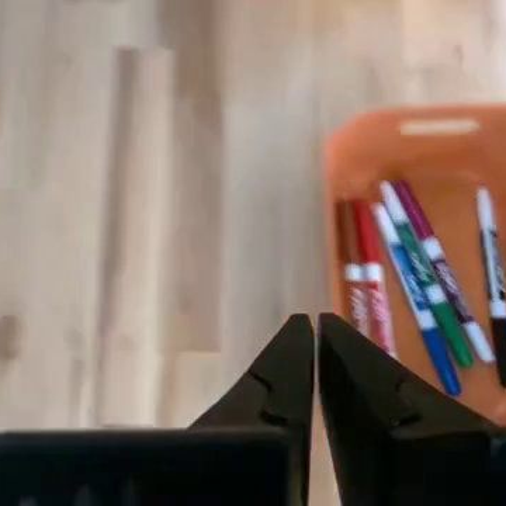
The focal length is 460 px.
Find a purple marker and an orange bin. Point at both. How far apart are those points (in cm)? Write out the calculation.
Purple marker: at (423, 229), depth ≈ 31.3 cm
Orange bin: at (457, 148), depth ≈ 29.5 cm
Difference across the image ≈ 5.4 cm
Depth difference = 31.3 − 29.5 = 1.8 cm
Straight-line distance = √(difference across the image² + depth difference²) = √(5.4² + 1.8²) = 5.7 cm
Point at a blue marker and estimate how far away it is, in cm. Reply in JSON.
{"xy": [398, 253], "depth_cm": 31.3}
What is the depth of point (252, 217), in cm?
32.9
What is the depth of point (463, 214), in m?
0.321
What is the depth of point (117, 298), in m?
0.323
